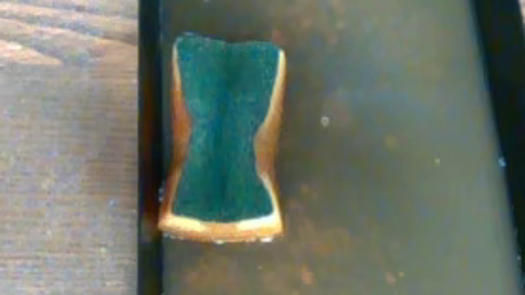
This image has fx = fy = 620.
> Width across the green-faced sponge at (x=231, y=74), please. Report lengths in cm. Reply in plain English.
To fit around the green-faced sponge at (x=231, y=74), the fingers should spread 4.8 cm.
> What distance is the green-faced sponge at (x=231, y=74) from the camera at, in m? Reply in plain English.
In camera coordinates, the green-faced sponge at (x=231, y=74) has a depth of 0.280 m.
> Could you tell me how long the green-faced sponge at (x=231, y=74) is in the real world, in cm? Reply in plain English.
At full length, the green-faced sponge at (x=231, y=74) measures close to 9.2 cm.
